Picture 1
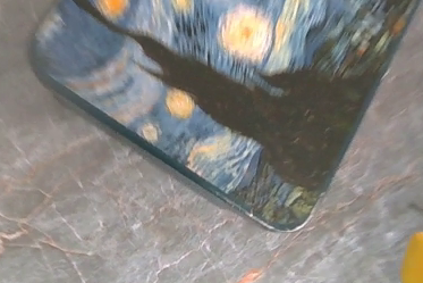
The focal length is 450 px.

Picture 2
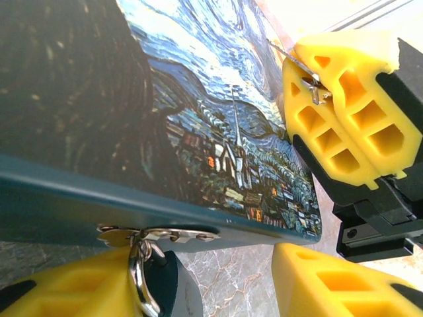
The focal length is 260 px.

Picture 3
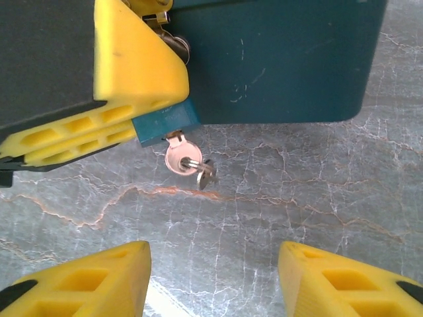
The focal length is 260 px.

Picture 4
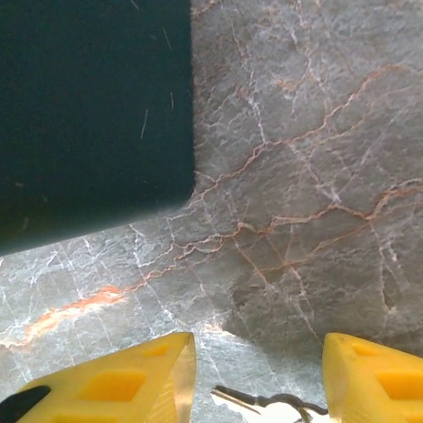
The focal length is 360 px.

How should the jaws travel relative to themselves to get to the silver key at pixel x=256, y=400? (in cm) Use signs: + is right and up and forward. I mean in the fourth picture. [-0.1, -2.1, 0.1]
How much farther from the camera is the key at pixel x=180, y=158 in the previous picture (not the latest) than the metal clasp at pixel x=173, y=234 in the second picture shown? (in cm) 3.2
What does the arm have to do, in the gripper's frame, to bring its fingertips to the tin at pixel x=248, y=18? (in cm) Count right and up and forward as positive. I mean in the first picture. [2.7, 1.8, 10.7]
